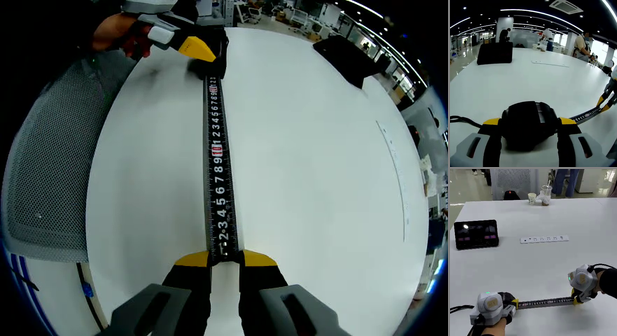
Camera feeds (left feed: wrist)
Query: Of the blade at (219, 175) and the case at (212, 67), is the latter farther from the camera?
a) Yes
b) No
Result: a) Yes
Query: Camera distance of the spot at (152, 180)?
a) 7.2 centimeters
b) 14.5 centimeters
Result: b) 14.5 centimeters
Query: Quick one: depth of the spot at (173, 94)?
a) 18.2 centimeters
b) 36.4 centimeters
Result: a) 18.2 centimeters
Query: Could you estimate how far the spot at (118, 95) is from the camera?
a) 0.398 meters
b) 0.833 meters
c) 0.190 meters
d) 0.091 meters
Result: c) 0.190 meters
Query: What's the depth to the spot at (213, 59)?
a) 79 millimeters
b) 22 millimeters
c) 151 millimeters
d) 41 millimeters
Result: c) 151 millimeters
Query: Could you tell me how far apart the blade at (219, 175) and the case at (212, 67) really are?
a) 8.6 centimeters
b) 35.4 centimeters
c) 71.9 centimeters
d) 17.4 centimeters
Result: d) 17.4 centimeters
